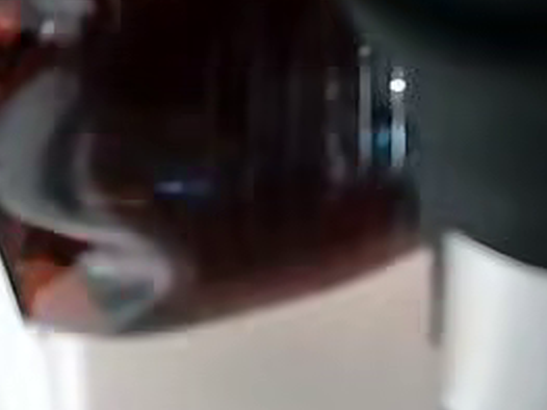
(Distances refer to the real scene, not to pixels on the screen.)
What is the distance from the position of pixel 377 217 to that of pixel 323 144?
23 millimetres

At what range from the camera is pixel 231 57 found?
0.153 m

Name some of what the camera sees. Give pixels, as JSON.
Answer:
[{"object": "bottle", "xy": [177, 157]}]

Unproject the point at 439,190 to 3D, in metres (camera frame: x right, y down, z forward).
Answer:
(0.020, -0.002, 0.082)

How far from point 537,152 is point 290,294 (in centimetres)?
10.8

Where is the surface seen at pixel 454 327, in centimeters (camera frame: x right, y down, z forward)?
(2.4, 1.7, 9.3)

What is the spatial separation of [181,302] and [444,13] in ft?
0.394

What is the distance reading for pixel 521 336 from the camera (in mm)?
86

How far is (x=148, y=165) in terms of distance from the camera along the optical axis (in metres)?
0.154

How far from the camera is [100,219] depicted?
0.518 ft

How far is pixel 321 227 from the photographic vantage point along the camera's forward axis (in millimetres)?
160

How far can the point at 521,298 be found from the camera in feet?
0.271

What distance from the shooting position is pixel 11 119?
0.155 meters

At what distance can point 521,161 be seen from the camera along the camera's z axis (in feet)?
0.235

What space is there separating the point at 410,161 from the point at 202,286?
0.060 m
